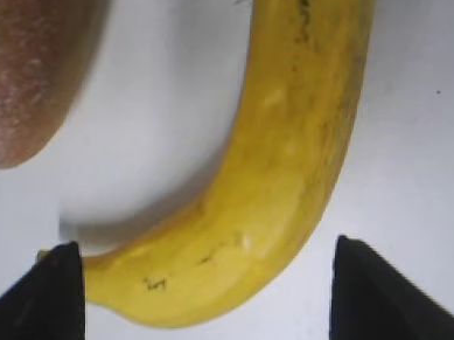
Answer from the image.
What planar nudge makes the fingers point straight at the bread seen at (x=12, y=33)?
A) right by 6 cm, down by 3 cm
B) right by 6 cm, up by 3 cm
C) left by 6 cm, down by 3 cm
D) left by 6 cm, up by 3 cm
D
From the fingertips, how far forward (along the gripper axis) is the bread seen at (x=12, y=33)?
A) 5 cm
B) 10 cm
B
